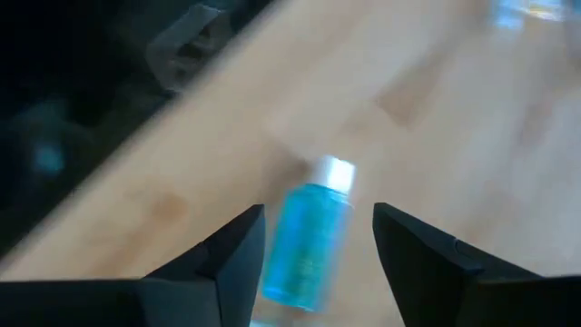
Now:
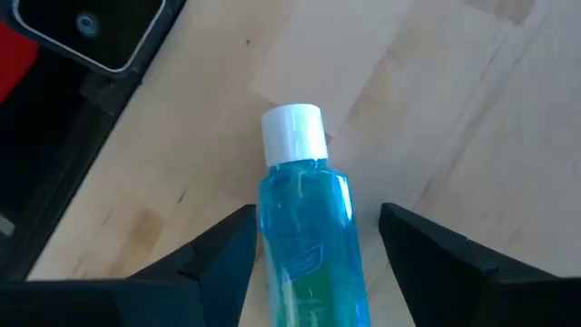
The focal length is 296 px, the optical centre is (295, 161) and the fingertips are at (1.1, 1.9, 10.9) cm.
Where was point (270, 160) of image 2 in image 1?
[311, 180]
